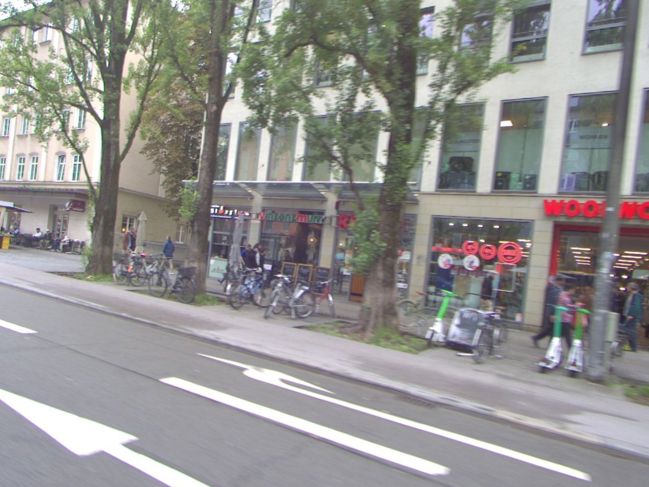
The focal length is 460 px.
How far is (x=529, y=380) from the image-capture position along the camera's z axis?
770 cm

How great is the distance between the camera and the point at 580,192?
1472cm

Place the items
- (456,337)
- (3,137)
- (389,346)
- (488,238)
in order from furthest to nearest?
(3,137), (488,238), (456,337), (389,346)

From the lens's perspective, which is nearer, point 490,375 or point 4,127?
point 490,375

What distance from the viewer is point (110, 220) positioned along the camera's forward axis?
15489 mm

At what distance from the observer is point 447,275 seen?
54.6ft

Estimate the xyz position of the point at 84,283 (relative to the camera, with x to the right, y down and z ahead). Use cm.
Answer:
(-716, 114, 1318)

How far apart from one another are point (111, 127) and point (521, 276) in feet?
47.3

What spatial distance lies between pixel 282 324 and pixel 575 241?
12.7m

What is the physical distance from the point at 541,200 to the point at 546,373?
8155mm

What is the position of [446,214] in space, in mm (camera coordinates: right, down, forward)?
(4244, -965, 16580)

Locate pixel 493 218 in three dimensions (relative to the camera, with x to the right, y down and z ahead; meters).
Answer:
(5.60, -0.78, 15.76)

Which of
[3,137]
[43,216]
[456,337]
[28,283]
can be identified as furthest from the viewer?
[3,137]

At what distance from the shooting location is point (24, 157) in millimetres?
31328

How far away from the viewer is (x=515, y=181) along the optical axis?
1582 cm

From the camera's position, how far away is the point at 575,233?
15.7 metres

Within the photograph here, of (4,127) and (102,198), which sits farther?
(4,127)

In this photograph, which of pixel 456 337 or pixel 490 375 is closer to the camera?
pixel 490 375

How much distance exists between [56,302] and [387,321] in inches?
291

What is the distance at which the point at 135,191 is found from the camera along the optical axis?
28838mm

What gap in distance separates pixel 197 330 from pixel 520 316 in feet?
36.0

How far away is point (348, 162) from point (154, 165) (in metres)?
23.3

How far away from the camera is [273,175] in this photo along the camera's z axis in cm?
2195
